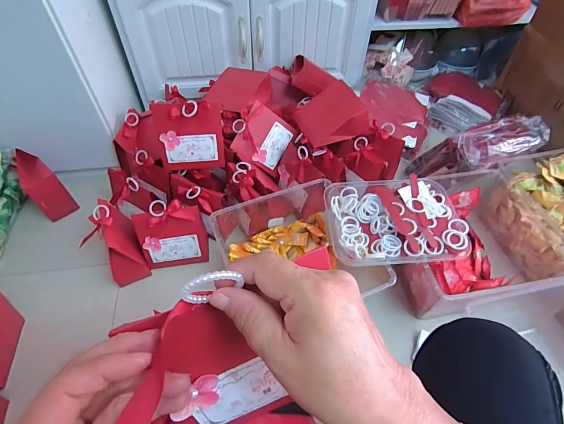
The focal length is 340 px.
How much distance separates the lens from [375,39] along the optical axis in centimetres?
123.5

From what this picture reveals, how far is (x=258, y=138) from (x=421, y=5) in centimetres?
73.0

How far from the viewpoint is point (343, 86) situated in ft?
3.169

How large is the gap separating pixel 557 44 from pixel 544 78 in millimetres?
98

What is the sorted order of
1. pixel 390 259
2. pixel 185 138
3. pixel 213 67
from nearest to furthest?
pixel 390 259
pixel 185 138
pixel 213 67

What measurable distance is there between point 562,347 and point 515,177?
416 millimetres

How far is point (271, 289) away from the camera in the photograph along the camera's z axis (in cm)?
19.0

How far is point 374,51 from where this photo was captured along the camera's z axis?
124.7 centimetres

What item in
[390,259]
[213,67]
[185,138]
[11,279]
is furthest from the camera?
[213,67]

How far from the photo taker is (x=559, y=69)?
1016 mm

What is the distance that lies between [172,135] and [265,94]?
1.184 ft

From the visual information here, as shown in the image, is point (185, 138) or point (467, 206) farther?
point (467, 206)

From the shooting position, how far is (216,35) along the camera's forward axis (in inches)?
40.88

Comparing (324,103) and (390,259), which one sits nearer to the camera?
(390,259)

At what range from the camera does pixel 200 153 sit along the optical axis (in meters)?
0.818

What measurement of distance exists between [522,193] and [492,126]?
19.1 centimetres

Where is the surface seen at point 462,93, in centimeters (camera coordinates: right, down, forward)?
(66.6, -43.7, 123.7)

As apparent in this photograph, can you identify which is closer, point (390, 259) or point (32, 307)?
point (390, 259)

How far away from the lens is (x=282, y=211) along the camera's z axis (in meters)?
0.927

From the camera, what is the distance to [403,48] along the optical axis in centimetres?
124.3

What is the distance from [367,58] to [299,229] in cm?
79.5

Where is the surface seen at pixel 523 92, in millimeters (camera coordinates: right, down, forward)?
(830, -411, 1154)

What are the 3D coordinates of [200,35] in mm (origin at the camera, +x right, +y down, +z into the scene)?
(-249, -540, 1031)
